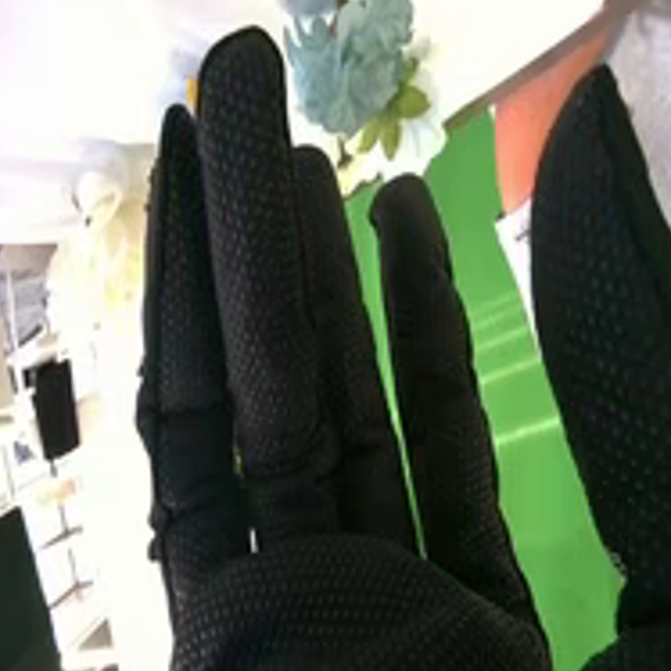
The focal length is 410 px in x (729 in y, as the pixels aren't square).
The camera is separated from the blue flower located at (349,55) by 13 cm.
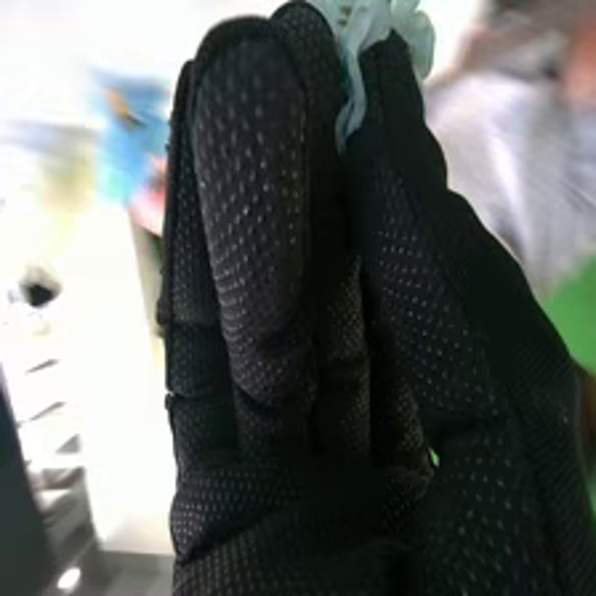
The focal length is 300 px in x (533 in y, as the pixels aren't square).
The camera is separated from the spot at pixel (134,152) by 15 cm.
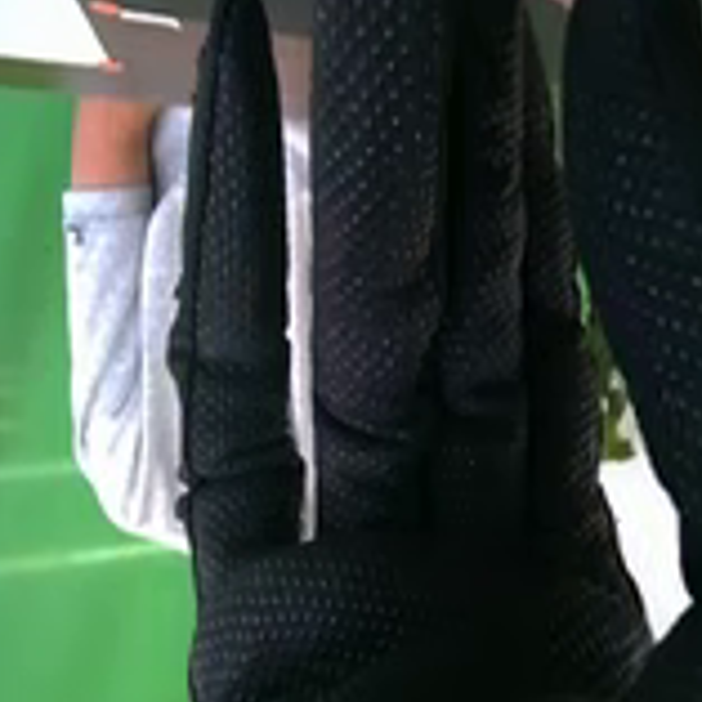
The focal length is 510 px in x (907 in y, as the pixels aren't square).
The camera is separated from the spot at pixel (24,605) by 119 cm.
